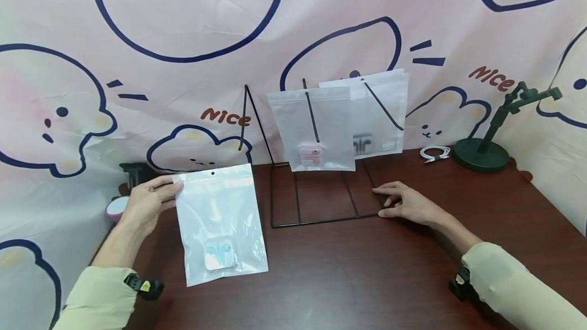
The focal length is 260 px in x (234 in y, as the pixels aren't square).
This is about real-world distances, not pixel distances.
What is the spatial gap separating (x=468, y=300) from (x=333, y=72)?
0.52 m

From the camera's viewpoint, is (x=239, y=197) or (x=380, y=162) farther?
(x=380, y=162)

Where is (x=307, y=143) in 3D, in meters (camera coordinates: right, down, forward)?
(0.031, -0.053, 0.582)

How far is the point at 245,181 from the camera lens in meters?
0.54

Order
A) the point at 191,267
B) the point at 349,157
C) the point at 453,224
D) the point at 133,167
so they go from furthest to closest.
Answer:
the point at 133,167, the point at 349,157, the point at 191,267, the point at 453,224

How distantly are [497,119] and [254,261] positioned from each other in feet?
2.10

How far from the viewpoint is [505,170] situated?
63.2cm

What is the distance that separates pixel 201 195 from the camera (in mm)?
539

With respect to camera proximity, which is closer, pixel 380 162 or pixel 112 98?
pixel 112 98

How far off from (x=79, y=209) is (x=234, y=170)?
0.33 meters

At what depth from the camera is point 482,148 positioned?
65.9cm

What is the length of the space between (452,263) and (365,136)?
0.32 metres

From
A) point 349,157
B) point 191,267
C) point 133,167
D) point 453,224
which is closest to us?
point 453,224

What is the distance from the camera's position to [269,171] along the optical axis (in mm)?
718

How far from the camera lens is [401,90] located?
1.642 ft

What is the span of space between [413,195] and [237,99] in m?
0.42

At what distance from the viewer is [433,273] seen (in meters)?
0.49

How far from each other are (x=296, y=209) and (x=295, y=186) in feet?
0.25

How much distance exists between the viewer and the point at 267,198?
0.65 m

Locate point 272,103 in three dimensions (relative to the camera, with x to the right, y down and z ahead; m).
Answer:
(-0.041, -0.136, 0.517)

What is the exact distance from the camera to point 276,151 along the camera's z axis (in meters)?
0.72

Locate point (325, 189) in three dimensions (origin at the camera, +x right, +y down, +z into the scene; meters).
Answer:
(0.079, 0.068, 0.656)

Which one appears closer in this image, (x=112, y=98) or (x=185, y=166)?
(x=112, y=98)
